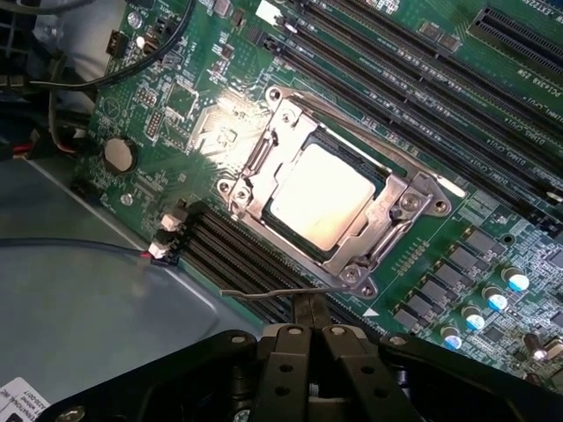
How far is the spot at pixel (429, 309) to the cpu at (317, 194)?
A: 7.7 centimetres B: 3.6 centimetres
A: 7.7 centimetres

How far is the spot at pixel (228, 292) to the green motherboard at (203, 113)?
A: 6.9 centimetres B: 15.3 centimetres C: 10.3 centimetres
C: 10.3 centimetres

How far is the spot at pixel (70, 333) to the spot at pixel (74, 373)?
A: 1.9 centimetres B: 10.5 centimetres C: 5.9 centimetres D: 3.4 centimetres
A: 1.9 centimetres

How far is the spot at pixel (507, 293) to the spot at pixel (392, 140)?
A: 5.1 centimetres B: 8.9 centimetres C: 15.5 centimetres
B: 8.9 centimetres

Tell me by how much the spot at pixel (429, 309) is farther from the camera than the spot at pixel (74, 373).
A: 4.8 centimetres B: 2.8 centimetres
B: 2.8 centimetres

